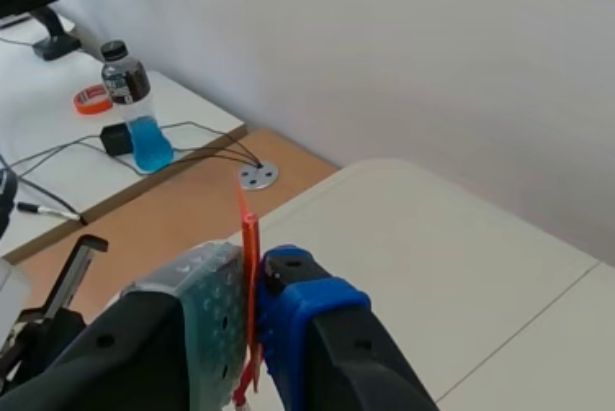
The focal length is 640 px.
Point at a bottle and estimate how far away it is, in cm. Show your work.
Position in the image: (126, 79)
Opposite edges: (110, 41), (161, 167)
Size in pixels = √((161 - 110)² + (167 - 41)²) = 136 px
Physical size ≈ 22.5 cm
Depth = focal length · physical size / size in pixels = 640 · 22.5 / 136 = 105.9 cm
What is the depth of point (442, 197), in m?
0.63
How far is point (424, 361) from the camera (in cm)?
49.4
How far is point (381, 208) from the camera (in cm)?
62.8
